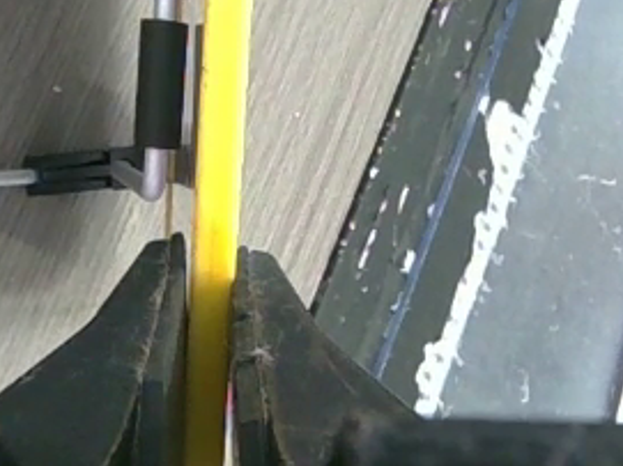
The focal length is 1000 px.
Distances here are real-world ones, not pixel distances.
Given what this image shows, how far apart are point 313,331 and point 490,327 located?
1.600 feet

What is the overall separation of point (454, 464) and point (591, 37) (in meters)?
0.619

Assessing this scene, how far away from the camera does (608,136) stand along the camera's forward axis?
66.5cm

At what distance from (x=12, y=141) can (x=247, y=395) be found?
23.4cm

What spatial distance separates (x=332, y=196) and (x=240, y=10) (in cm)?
32.6

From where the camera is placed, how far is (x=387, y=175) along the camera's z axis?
1.563 feet

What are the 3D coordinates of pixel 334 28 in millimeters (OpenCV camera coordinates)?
(9, -88, 425)

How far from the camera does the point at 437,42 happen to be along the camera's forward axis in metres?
0.488

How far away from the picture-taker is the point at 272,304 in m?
0.117

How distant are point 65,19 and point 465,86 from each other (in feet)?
0.835

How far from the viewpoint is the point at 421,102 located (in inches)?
19.19

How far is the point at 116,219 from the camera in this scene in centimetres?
34.7

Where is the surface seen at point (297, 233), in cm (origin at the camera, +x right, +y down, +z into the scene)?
(-0.7, -0.1, 43.1)

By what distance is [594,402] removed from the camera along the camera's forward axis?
72.5 cm

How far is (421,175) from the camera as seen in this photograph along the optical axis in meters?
0.499

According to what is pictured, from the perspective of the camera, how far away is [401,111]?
1.558 feet

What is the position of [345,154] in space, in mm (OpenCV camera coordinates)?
(15, -36, 449)

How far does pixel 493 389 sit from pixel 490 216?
10.8 cm
